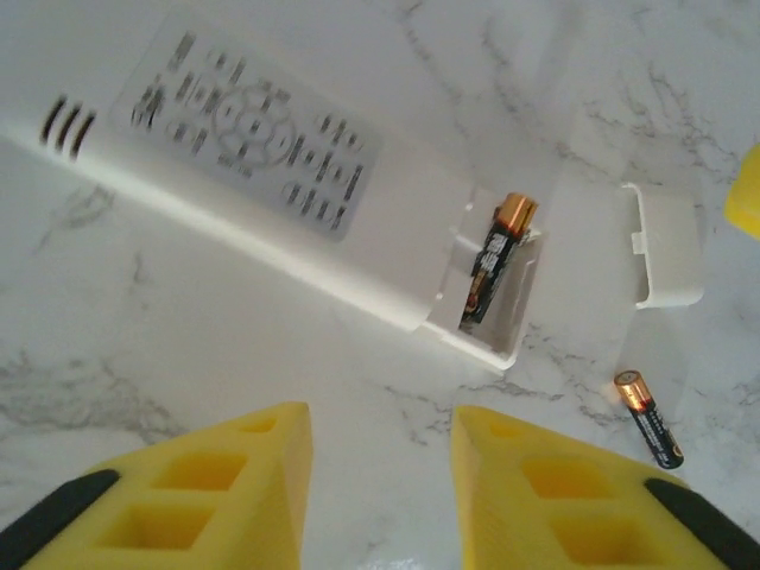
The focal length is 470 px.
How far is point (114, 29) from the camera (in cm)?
10.5
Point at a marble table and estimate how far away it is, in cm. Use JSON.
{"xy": [156, 369], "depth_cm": 11.6}
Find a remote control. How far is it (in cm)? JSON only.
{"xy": [263, 156], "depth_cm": 11.7}
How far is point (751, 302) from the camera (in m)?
0.24
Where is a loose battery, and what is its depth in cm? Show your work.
Position in the image: (650, 418)
Edges: (623, 372), (673, 468)
Apparent size = sqrt((673 - 623)^2 + (468 - 372)^2) = 108 px
Real size ≈ 4.4 cm
Distance from the camera = focal length * real size / apparent size = 470 * 4.4 / 108 = 19.1 cm
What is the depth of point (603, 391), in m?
0.18
